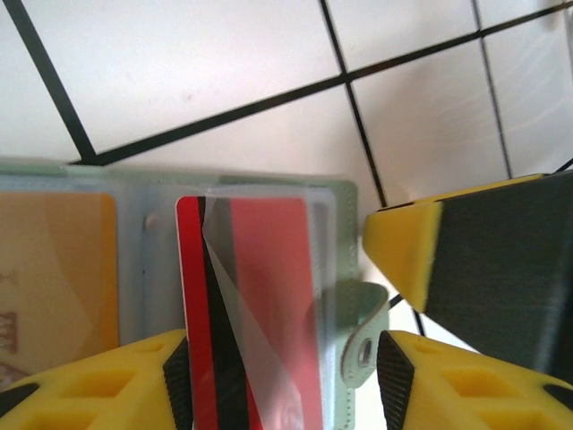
(1) checking depth order, the point at x=90, y=51 or the point at x=393, y=284 nearer the camera?
Solution: The point at x=90, y=51.
(2) If you measured straight from the point at x=139, y=66 to the point at x=397, y=259 with a ruler, what would you get?
Solution: 102 mm.
(3) what's the real distance the point at x=457, y=322 to the point at x=90, y=51
Solution: 132 mm.
(4) How much distance separates the camera from the point at x=397, y=259?
Solution: 119 mm.
(5) For this image, determine the depth of the point at x=245, y=19.
Solution: 121 mm.
(6) What's the camera depth reading for the point at x=368, y=210?
Solution: 153 mm.
(7) What's the camera's distance to the point at x=139, y=66?
Solution: 105 mm.
